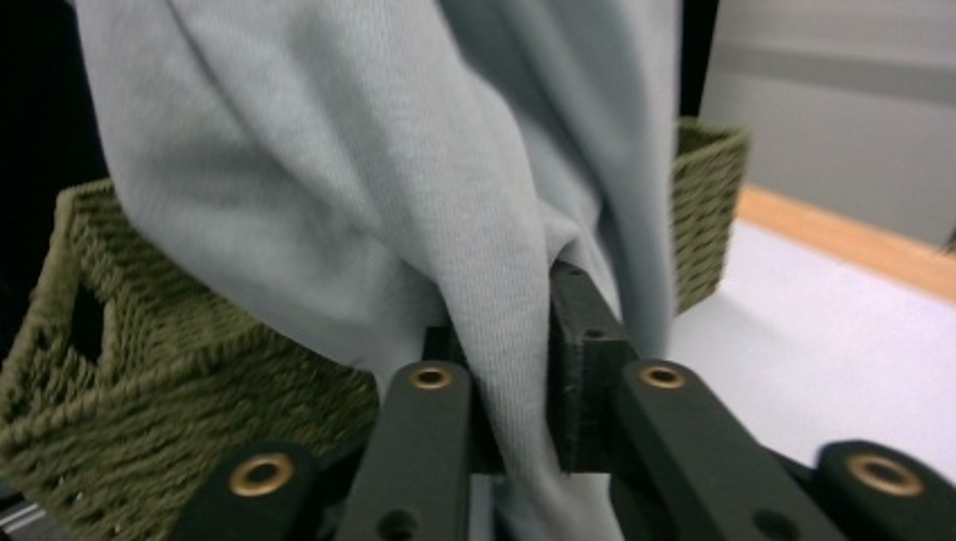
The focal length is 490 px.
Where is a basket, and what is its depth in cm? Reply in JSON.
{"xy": [711, 147], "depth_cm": 28.0}
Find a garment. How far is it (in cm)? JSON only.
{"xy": [373, 152], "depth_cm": 7.6}
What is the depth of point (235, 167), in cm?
9.5
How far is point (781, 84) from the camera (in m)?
1.320
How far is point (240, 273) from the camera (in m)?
0.104
